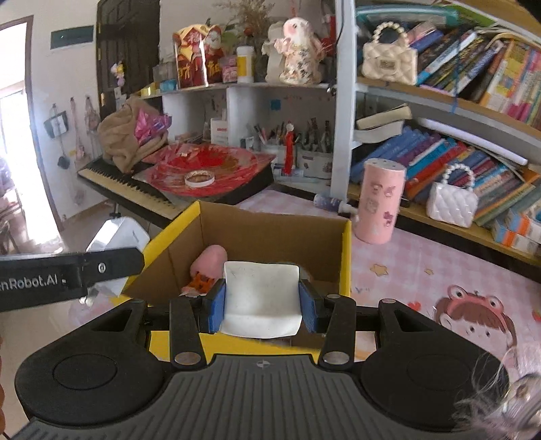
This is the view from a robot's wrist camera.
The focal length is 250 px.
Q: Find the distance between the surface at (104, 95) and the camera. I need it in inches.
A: I'd estimate 70.8 in.
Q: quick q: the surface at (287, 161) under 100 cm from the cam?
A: Yes.
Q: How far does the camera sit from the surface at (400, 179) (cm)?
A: It's about 42.3 cm away.
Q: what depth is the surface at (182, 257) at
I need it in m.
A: About 0.370 m from the camera.
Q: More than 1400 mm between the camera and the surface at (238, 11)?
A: No.
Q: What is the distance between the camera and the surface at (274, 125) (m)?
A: Its depth is about 0.961 m.
